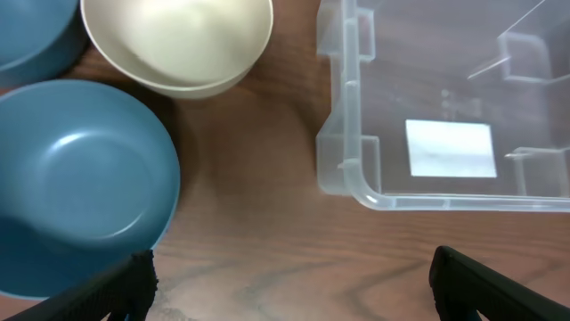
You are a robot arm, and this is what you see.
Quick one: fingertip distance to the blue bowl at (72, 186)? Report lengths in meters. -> Roughly 0.269 m
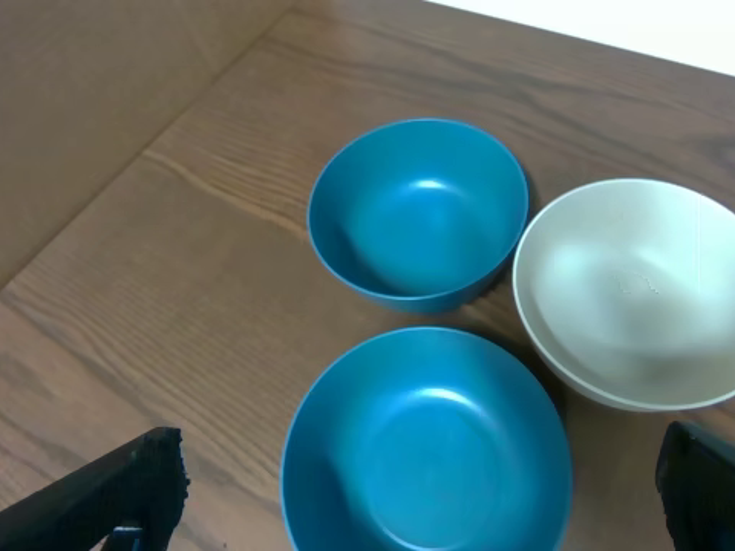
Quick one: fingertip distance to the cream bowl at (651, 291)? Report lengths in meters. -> Roughly 0.347 m
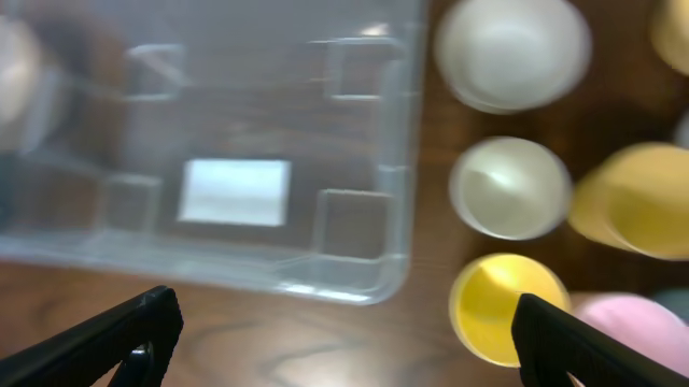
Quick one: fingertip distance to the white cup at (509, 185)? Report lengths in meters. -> Roughly 0.284 m
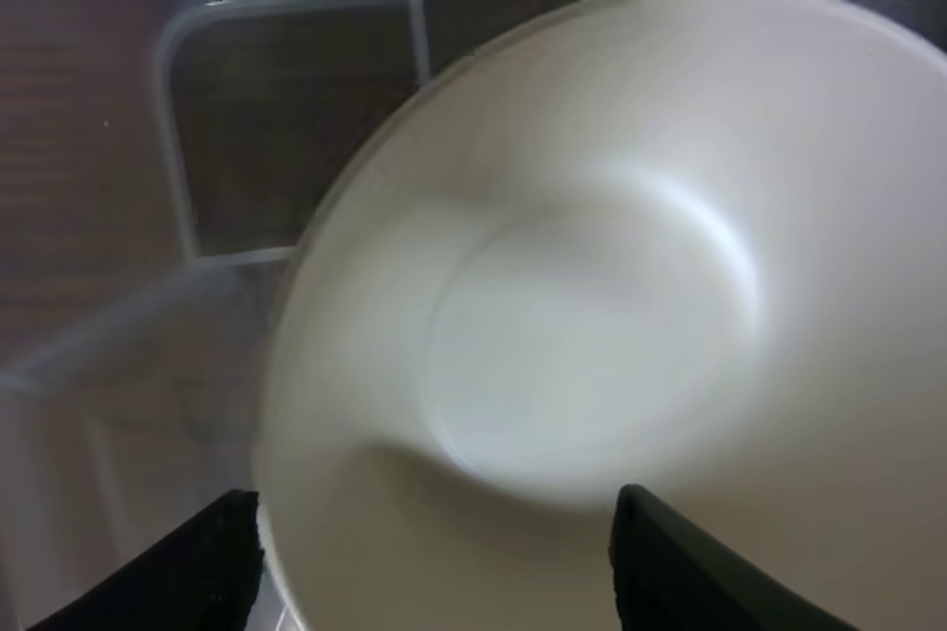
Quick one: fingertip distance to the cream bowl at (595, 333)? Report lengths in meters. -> Roughly 0.097 m
